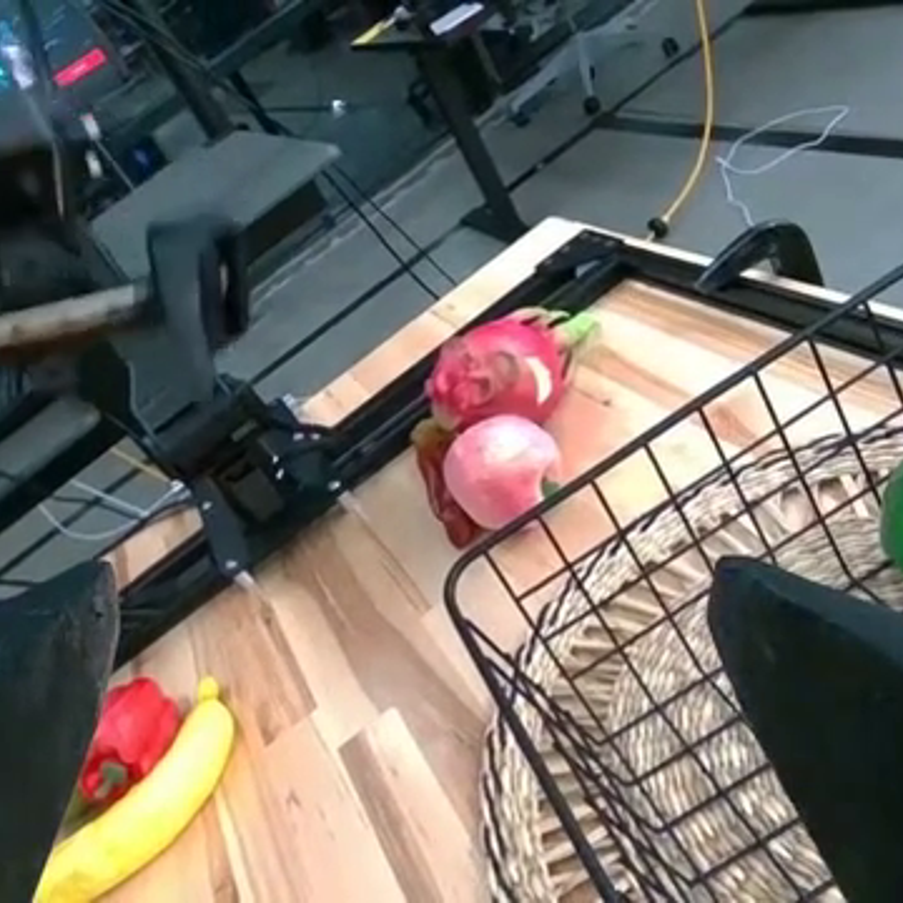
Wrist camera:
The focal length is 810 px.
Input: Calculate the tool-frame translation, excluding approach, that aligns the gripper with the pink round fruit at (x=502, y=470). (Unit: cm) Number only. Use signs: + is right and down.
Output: [8.6, 13.8]
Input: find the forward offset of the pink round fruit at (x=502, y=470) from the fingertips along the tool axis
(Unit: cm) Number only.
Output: 38.4
